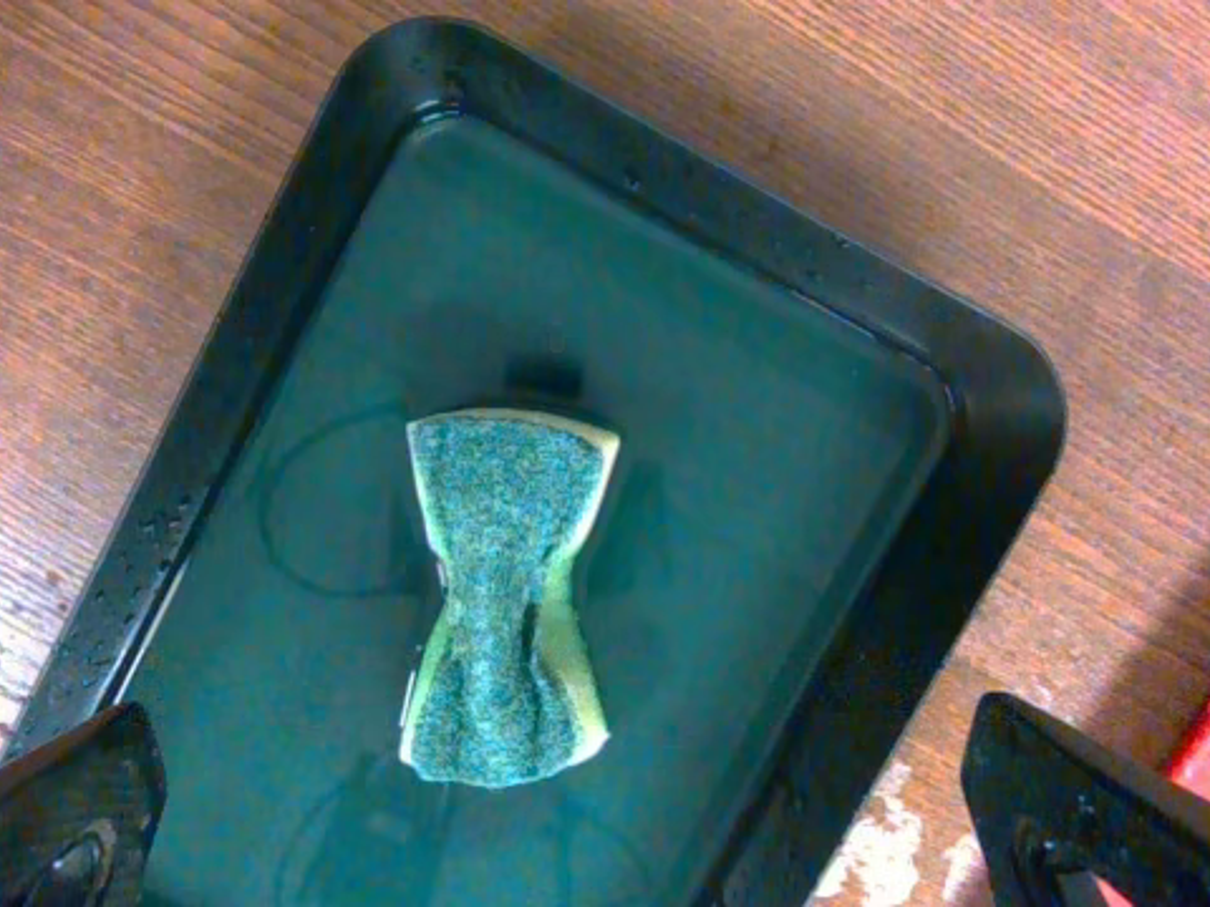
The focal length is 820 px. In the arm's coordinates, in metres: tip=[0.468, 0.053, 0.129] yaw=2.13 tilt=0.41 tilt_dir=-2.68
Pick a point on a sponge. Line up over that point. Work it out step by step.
Sponge: at (512, 464)
Where the gripper would land: (546, 571)
Offset right in the image: about -0.008 m
Offset up in the image: about 0.026 m
Image right, in the arm's axes = (cos(yaw), sin(yaw)) = (cos(2.13), sin(2.13)) = (-0.531, 0.848)
Image up, in the arm's axes = (-sin(yaw), cos(yaw)) = (-0.848, -0.531)
Move = offset right * image right + offset up * image up = -0.008 * (-0.531, 0.848) + 0.026 * (-0.848, -0.531) = (-0.018, -0.021) m
Target = tip + move = (0.468, 0.053) + (-0.018, -0.021) = (0.450, 0.032) m
Distance to move = sqrt((-0.018)^2 + (-0.021)^2) = 0.028 m
Lined up already (within 0.02 m)? 0.028 >= 0.02, so no
